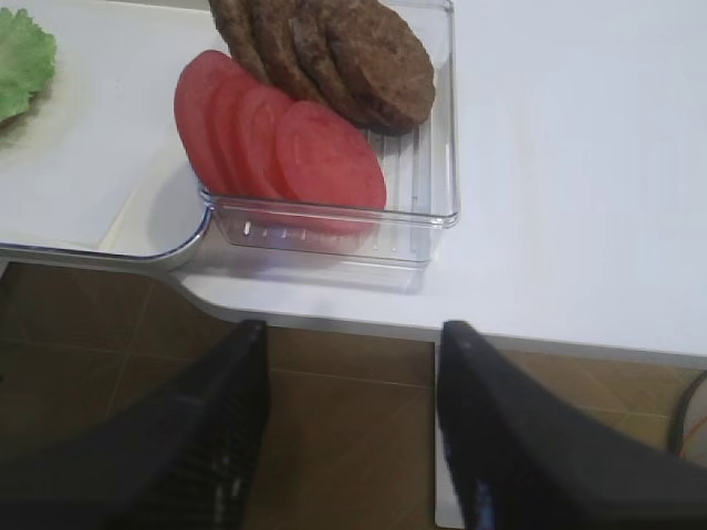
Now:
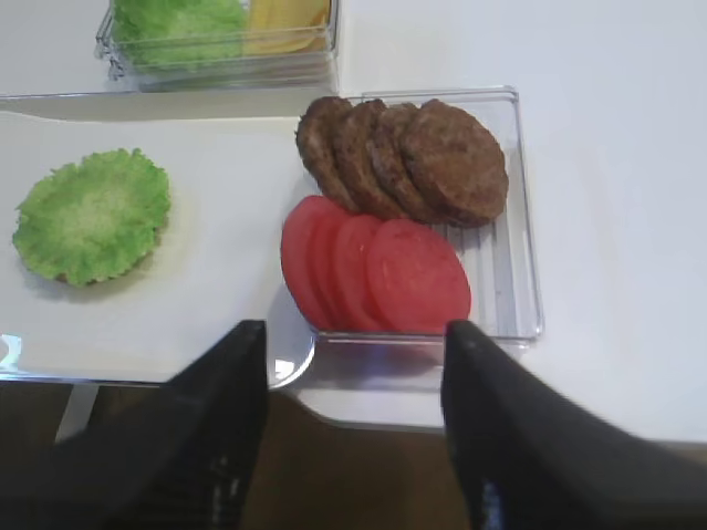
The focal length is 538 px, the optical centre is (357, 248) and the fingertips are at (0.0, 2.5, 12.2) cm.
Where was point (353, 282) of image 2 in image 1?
[258, 148]
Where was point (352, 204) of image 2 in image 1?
[266, 79]
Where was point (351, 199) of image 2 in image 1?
[265, 74]
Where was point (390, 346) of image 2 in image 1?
[295, 235]
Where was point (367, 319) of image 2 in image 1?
[271, 189]
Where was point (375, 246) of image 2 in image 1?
[287, 120]
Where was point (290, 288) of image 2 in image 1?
[184, 141]
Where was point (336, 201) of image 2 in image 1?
[248, 71]
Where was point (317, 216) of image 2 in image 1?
[223, 73]
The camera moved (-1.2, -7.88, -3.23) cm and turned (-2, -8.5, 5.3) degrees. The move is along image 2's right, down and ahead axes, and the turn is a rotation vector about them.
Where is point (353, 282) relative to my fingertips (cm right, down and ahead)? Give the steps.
Match in image 1: (258, 148)
Lens distortion: small
With the camera's turn undone = (258, 148) rotated by (2, 8.5, -5.3) degrees = (329, 136)
Shift in y = 136 − 282 = -146 px
Pixels from centre = 136 − 248 = -112 px
Depth = (focal length × move down − pixels from centre × move ahead) / shift = (538 × (-7.88) − (-112) × (-3.23)) / (-146) = (-4239.44 − 361.76) / (-146) = -4601.2 / (-146) = 31.5 cm
Right of the camera = (x − centre x) × depth / focal length = (353 − 357) × 31.5 / 538 = -0.2 cm
Down from the camera = (y − centre y) × depth / focal length = (282 − 248) × 31.5 / 538 = 2.0 cm
From the fingertips = (right, down, depth) − fingertips = (-0.2, 2.0, 31.5) − (0.0, 2.5, 12.2) = (-0.2, -0.5, 19.3) cm
Between the fingers? no
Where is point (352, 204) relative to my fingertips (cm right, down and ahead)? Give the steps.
Match in image 1: (266, 79)
Lens distortion: small
With the camera's turn undone = (266, 79) rotated by (2, 8.5, -5.3) degrees = (330, 66)
Shift in y = 66 − 204 = -138 px
Pixels from centre = 66 − 248 = -182 px
Depth = (focal length × move down − pixels from centre × move ahead) / shift = (538 × (-7.88) − (-182) × (-3.23)) / (-138) = (-4239.44 − 587.86) / (-138) = -4827.3 / (-138) = 35.0 cm
Right of the camera = (x − centre x) × depth / focal length = (352 − 357) × 35.0 / 538 = -0.3 cm
Down from the camera = (y − centre y) × depth / focal length = (204 − 248) × 35.0 / 538 = -2.9 cm
From the fingertips = (right, down, depth) − fingertips = (-0.3, -2.9, 35.0) − (0.0, 2.5, 12.2) = (-0.3, -5.4, 22.8) cm
Between the fingers? no
